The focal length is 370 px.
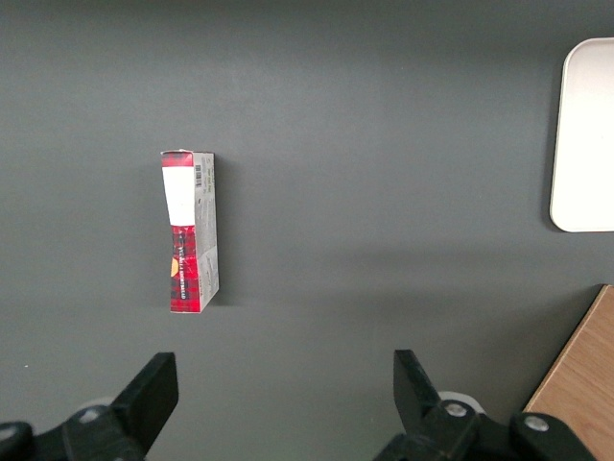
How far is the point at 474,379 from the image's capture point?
601mm

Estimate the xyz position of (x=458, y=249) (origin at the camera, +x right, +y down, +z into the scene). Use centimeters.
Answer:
(22.2, 2.0, 55.6)

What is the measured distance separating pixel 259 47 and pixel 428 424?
51.9 cm

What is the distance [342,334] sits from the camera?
58.5 cm

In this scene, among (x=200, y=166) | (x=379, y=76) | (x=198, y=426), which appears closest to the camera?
(x=200, y=166)

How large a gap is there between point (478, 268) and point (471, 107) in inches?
9.26

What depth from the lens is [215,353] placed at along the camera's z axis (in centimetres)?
58.9

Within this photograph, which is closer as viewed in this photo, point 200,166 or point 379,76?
point 200,166

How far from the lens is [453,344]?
1.928 feet

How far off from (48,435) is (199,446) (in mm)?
616

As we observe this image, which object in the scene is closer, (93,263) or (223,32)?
(223,32)

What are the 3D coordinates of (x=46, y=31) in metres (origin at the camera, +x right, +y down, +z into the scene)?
(-0.352, -0.273, 0.496)

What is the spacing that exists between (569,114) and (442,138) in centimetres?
17.7

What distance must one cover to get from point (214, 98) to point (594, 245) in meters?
0.597

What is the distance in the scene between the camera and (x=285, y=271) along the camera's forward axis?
1.849 ft

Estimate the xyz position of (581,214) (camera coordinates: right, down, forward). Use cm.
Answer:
(40.0, -3.1, 54.3)

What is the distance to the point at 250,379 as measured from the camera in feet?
1.962

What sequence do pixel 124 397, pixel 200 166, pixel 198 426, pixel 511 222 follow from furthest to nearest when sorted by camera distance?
pixel 198 426 → pixel 511 222 → pixel 200 166 → pixel 124 397

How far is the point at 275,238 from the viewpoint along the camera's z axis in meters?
0.554

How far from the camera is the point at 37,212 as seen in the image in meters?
0.541

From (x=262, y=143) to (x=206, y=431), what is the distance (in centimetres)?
47.7

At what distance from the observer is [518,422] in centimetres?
9.3
